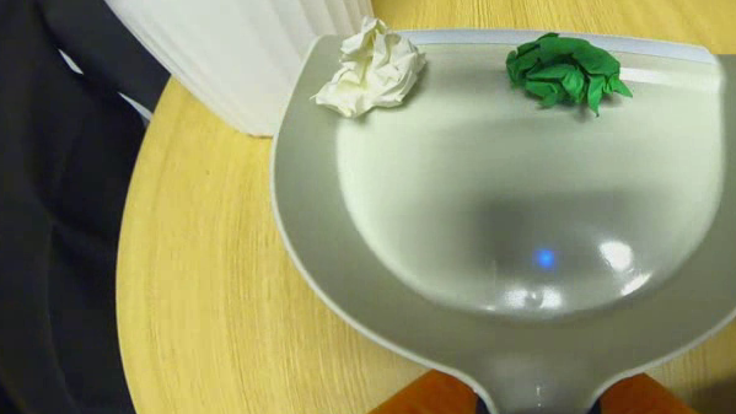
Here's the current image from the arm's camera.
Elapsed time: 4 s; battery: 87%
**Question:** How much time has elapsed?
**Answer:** The elapsed time is 4 s.

**Question:** Say which is nearer to the lens: pixel (412,130) or the dustpan at (535,231).
**Answer:** the dustpan at (535,231)

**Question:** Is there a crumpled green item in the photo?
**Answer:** Yes, there is a crumpled green item in the photo.

**Question:** What's the as-the-crow-flies distance from pixel (412,130) to pixel (471,171)? A rough figure will do. Don't use digits.
**Answer:** three centimetres

**Question:** What's the range from the camera to pixel (409,247)? A rough figure will do. Don't use digits.
**Answer:** fifteen centimetres

**Question:** Determine the distance from pixel (514,159) to the dustpan at (535,231). A rough figure will do. Don't use digits.
**Answer:** three centimetres

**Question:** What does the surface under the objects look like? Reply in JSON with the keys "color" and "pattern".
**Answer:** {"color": "light yellow-brown", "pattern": "wood grain"}

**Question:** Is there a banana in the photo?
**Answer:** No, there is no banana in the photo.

